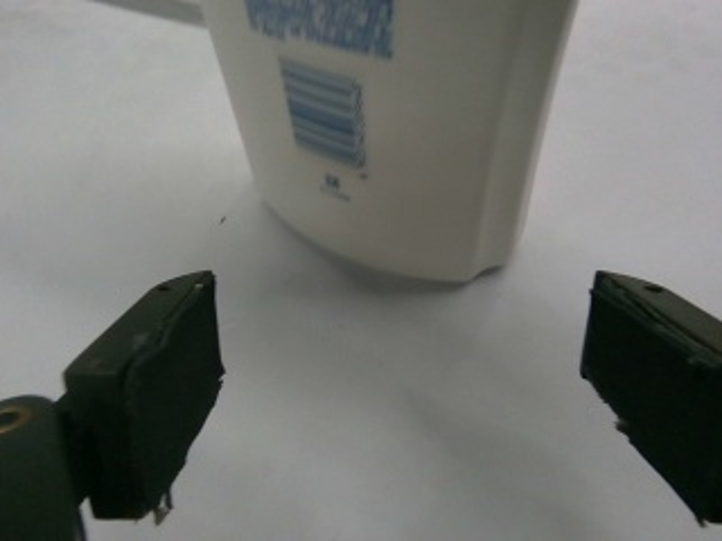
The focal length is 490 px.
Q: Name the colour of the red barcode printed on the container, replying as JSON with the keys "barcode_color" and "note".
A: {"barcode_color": "blue", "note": "The barcode is blue, not red."}
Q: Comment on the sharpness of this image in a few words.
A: Soft and somewhat blurry.
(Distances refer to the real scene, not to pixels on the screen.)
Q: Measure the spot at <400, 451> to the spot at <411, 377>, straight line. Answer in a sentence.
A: The real-world distance between the spot at <400, 451> and the spot at <411, 377> is approximately 22 millimetres.
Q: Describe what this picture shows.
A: The lower part of an off-white plastic container with blue printing and a barcode stands on a pale surface, with two dark gripper fingers open in front of it.
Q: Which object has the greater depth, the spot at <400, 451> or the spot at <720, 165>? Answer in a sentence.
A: Between the spot at <720, 165> and the spot at <400, 451>, the one that lies farther from the camera is the spot at <720, 165>.
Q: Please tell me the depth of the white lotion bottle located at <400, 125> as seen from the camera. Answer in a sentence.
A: The picture puts the white lotion bottle located at <400, 125> at a depth of 114 millimetres.
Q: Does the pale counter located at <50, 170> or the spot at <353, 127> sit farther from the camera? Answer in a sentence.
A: Between the pale counter located at <50, 170> and the spot at <353, 127>, the more distant from the lens is the pale counter located at <50, 170>.
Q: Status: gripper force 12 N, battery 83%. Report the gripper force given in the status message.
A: The gripper force is 12 N.
